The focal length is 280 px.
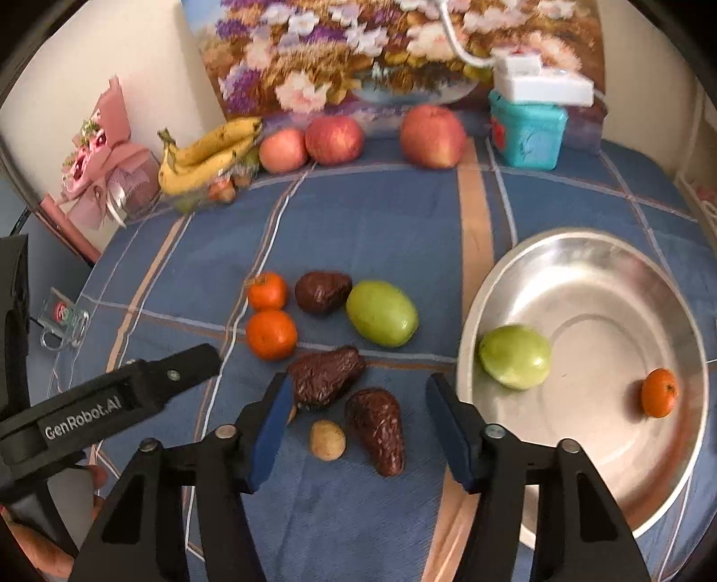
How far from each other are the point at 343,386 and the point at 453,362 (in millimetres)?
74

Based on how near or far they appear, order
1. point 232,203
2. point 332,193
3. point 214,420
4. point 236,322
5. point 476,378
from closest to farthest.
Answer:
point 476,378 → point 214,420 → point 236,322 → point 332,193 → point 232,203

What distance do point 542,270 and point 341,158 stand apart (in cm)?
26.0

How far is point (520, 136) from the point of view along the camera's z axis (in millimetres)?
211

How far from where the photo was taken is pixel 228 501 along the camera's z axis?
4.7cm

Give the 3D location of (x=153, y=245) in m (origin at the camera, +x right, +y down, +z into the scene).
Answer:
(-0.352, -0.107, 0.372)

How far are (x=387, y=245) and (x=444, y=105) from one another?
232 millimetres

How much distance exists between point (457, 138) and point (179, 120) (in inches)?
22.12

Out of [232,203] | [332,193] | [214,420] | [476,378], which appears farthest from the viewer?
[232,203]

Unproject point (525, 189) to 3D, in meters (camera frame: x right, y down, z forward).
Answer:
(0.173, -0.121, 0.225)

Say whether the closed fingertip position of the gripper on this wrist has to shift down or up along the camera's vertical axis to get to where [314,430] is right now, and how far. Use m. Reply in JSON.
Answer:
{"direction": "down", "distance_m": 0.040}

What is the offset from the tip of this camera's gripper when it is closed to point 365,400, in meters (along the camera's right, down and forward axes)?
(0.004, 0.016, 0.020)

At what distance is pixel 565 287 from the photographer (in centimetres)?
17.0

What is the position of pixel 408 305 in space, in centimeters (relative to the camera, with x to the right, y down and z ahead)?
(3.3, -0.1, 17.4)

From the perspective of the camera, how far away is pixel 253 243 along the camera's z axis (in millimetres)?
282

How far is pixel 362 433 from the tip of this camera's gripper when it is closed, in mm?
38

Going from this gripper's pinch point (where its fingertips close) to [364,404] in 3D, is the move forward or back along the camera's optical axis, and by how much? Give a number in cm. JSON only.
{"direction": "forward", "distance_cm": 1.9}

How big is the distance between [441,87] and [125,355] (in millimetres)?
536

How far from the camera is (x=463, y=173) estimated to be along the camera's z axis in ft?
0.84

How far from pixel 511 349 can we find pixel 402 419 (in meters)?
0.08

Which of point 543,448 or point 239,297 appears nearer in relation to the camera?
point 543,448

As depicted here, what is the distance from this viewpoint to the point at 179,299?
10.85 inches

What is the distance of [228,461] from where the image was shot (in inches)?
2.44

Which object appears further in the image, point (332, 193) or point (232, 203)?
point (232, 203)

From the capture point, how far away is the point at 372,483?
0.15 metres

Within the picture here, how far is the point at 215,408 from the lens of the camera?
0.651 feet

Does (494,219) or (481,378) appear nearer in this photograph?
(481,378)
